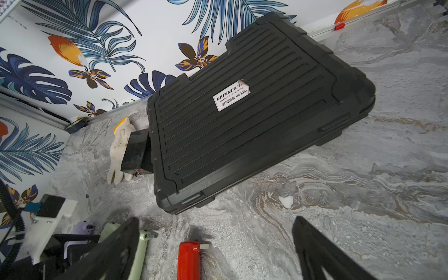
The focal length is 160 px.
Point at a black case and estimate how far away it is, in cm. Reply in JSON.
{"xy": [310, 95], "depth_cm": 22.8}
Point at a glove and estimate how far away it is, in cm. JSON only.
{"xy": [123, 129], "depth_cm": 48.3}
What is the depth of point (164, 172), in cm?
28.3
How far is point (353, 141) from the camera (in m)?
0.25
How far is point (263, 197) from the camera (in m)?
0.27
